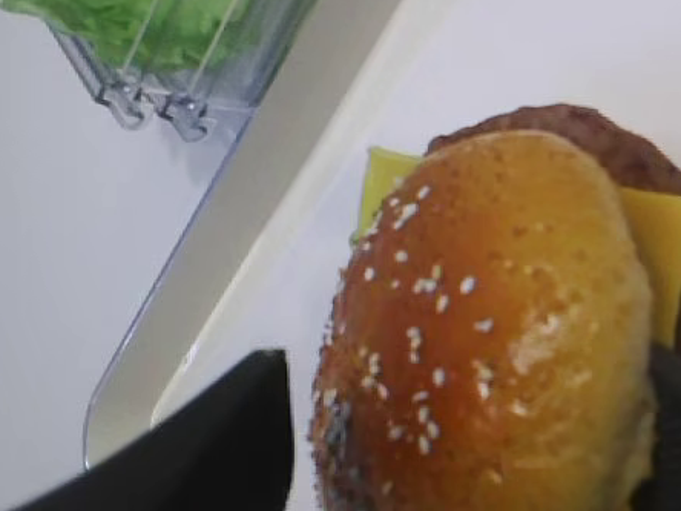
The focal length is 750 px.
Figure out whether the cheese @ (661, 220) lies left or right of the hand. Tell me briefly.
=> Hmm, right.
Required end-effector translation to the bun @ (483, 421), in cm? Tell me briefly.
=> Approximately 0.4 cm right, 1.1 cm up and 1.4 cm back.
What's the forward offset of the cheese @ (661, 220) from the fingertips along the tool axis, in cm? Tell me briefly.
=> Around 3.6 cm forward.
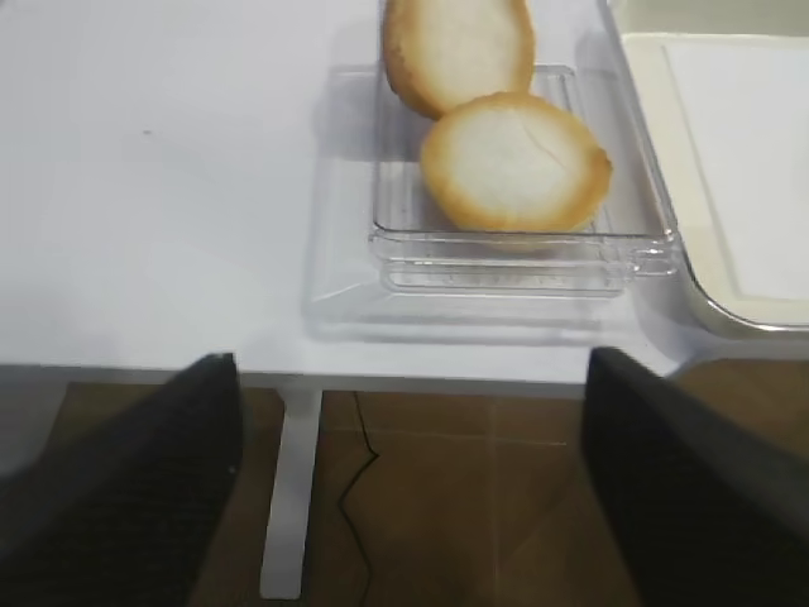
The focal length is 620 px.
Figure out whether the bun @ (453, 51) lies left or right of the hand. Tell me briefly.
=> Hmm, right.
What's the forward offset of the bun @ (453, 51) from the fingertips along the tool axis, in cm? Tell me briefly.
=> Around 25.7 cm forward.
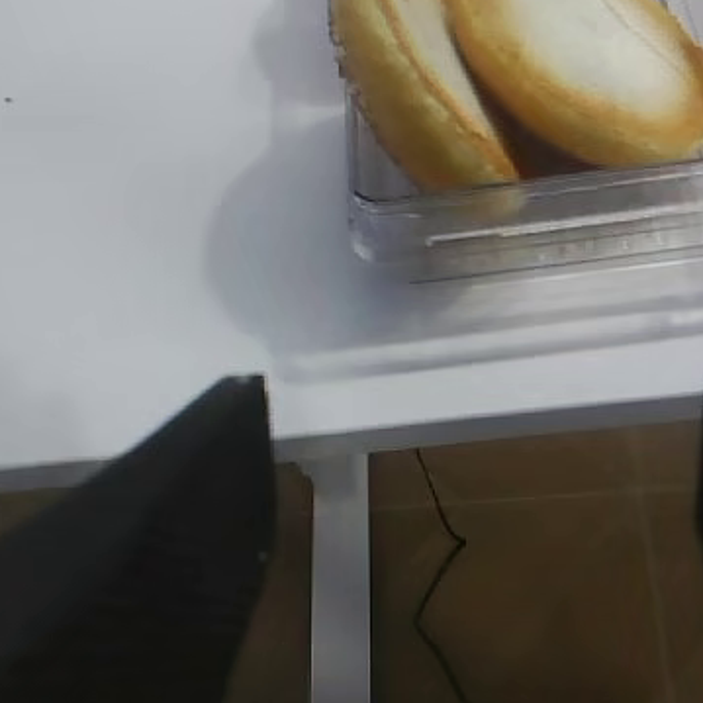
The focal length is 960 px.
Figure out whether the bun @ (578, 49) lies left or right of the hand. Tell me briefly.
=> Hmm, right.
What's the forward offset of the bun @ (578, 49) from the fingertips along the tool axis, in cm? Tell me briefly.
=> Around 20.5 cm forward.
